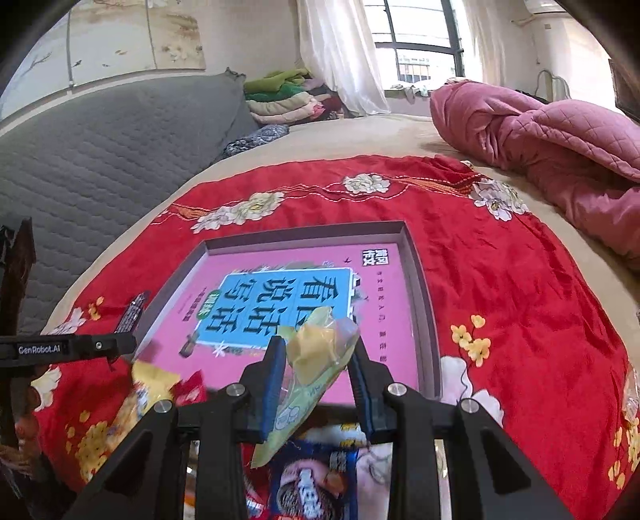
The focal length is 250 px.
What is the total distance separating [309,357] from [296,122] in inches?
73.99

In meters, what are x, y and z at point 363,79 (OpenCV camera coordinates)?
(0.474, -2.041, 1.855)

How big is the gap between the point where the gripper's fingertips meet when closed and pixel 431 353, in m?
0.089

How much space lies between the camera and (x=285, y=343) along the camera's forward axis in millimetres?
116

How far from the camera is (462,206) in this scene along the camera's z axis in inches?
13.66

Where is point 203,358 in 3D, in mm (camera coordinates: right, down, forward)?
(-113, 78, 217)

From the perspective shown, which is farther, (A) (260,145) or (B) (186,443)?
(A) (260,145)

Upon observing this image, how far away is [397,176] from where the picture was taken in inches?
18.35

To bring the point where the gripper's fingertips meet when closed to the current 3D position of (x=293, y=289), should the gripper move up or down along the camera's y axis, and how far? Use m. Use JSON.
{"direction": "up", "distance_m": 0.025}

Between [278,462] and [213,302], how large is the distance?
0.688 feet

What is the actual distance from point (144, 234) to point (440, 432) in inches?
25.85

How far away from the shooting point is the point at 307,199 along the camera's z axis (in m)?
0.440

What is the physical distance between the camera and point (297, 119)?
1.524 meters

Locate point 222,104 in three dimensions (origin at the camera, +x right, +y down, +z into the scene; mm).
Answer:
(-579, -1072, 1137)

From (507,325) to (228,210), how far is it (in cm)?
52.4

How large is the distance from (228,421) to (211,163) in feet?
4.215

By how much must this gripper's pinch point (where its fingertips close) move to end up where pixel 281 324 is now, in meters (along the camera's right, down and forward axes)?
(-0.036, 0.007, 0.107)

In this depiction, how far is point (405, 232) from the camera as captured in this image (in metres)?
0.283

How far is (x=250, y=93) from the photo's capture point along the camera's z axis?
4.674 feet

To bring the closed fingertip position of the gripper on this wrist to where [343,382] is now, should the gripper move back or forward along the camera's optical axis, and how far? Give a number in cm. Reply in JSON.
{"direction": "forward", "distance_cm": 5.1}

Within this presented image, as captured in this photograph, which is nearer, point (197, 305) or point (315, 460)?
point (315, 460)

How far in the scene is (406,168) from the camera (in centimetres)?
46.9

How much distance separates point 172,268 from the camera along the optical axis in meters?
0.357

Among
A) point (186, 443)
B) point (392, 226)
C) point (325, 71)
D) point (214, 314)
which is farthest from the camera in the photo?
point (325, 71)

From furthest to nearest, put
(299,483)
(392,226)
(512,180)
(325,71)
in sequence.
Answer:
(325,71), (512,180), (392,226), (299,483)

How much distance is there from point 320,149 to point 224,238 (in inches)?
23.59

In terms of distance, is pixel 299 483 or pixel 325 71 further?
pixel 325 71
